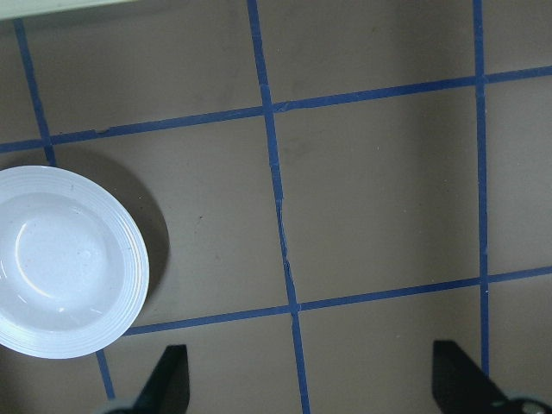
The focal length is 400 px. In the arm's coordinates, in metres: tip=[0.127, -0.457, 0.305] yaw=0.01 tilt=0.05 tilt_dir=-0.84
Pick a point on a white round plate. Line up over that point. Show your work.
White round plate: at (75, 269)
Spot straight below the gripper: (279, 216)
Error right in the image ~ -0.239 m
Error up in the image ~ -0.055 m
Image right, in the arm's axes = (cos(yaw), sin(yaw)) = (cos(0.01), sin(0.01)) = (1.000, 0.010)
Image up, in the arm's axes = (-sin(yaw), cos(yaw)) = (-0.010, 1.000)
Move = error right * image right + error up * image up = -0.239 * (1.000, 0.010) + (-0.055) * (-0.010, 1.000) = (-0.238, -0.057) m
New position = tip + move = (0.127, -0.457) + (-0.238, -0.057) = (-0.111, -0.514) m
Distance to move = sqrt((-0.238)**2 + (-0.057)**2) = 0.245 m
Lined up to begin with (within 0.02 m)? 0.245 >= 0.02, so no
